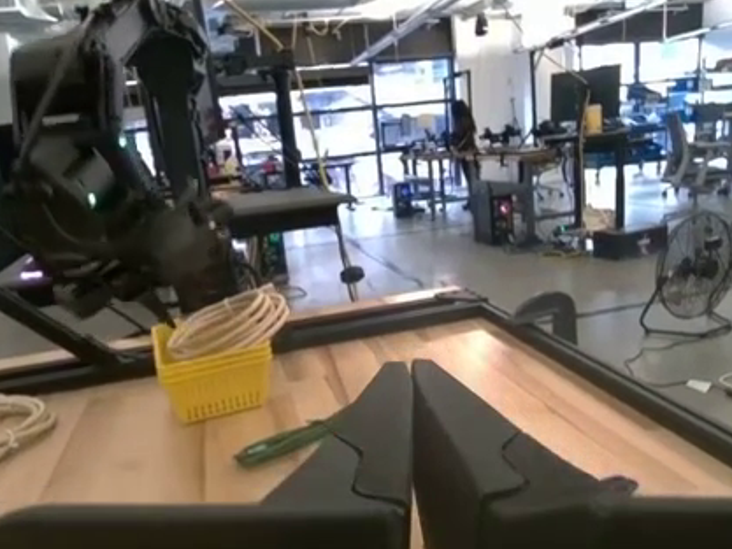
Could you estimate how far the coil at pixel [227, 320] is from the camera? Roughly is fine. Tell me briefly.
Answer: Maybe 59 centimetres.
Compute the depth difference, the point at [613, 334] minus the yellow basket at pixel [215, 386]. Roughly is fine. Answer in a sentence.
Answer: It's 252 centimetres farther away.
In this image, which is closer: the point at [460, 295] or the point at [30, 197]? Answer in a sentence.
Answer: The point at [30, 197] is in front.
